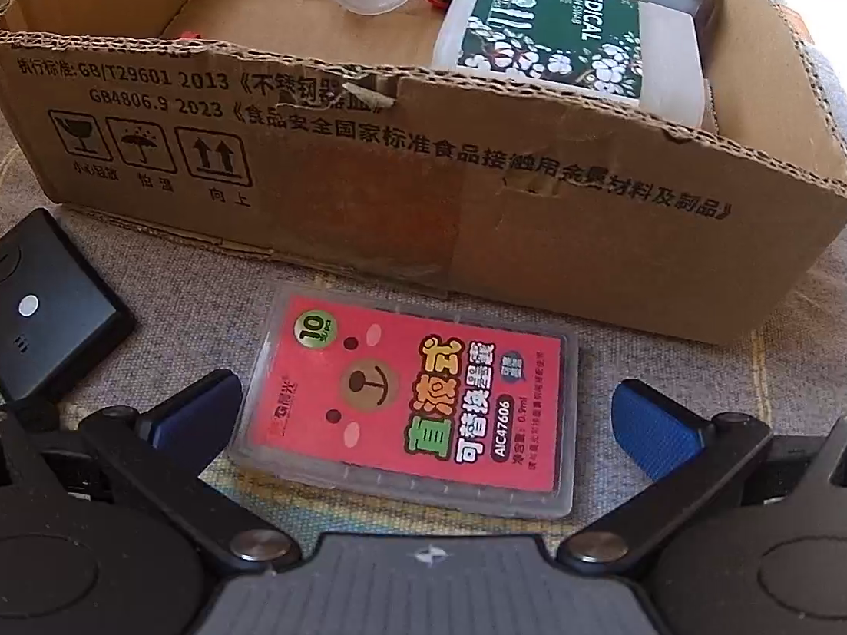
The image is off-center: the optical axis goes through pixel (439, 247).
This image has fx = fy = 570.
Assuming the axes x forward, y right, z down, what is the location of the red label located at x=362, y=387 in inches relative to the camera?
[6.1, -0.7, 1.5]
